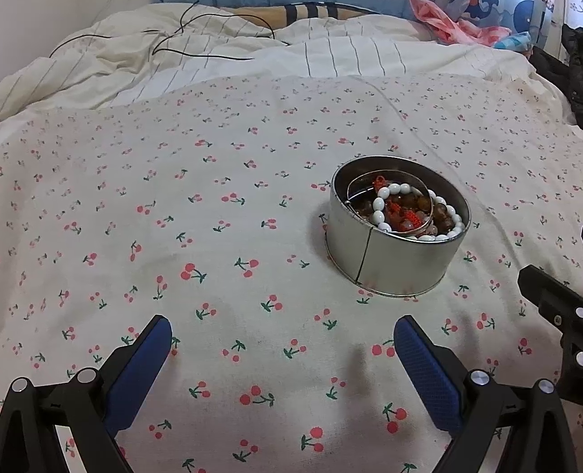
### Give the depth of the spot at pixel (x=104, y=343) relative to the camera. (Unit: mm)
144 mm from the camera.

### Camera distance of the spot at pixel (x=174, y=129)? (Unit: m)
0.313 m, roughly.

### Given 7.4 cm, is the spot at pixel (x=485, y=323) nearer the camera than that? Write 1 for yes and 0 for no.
0

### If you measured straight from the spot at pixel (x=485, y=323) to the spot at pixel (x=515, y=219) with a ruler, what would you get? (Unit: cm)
approx 11.3 cm

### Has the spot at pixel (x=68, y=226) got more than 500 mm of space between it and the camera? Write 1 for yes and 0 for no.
0

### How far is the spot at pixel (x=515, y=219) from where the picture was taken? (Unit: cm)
The camera is 19.2 cm from the spot at pixel (x=515, y=219).

